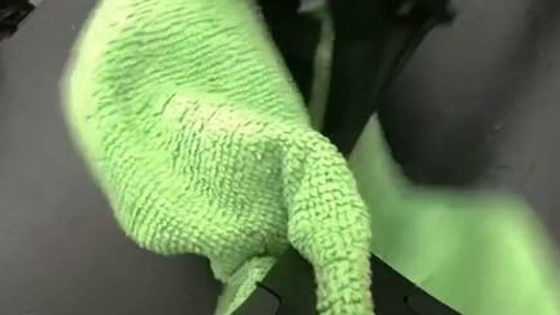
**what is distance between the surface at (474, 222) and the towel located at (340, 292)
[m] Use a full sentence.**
From the surface at (474, 222) to the towel located at (340, 292) it is 0.12 m.

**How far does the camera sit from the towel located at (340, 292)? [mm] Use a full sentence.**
The towel located at (340, 292) appears at a camera distance of 72 mm.

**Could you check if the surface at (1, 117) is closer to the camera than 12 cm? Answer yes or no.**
No.

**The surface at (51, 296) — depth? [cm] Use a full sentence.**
The surface at (51, 296) appears at a camera distance of 18 cm.

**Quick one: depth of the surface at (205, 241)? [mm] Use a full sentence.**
The camera is separated from the surface at (205, 241) by 127 mm.

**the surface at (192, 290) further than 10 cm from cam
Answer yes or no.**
Yes.

